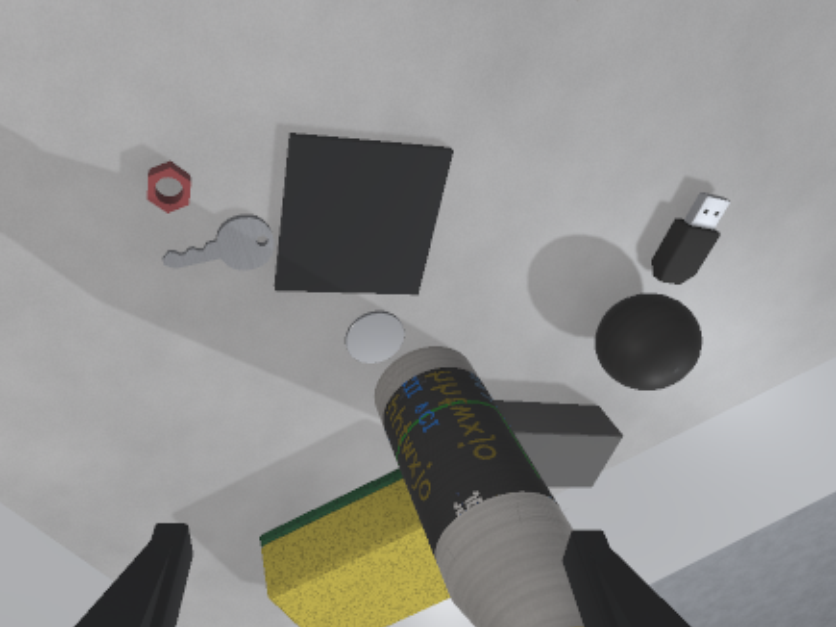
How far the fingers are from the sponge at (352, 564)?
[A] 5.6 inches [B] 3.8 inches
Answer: A
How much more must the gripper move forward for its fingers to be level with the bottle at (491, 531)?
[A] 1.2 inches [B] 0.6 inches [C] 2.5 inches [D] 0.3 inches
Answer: A
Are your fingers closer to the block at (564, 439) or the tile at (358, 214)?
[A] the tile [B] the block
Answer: A
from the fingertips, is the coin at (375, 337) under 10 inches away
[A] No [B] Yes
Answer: B
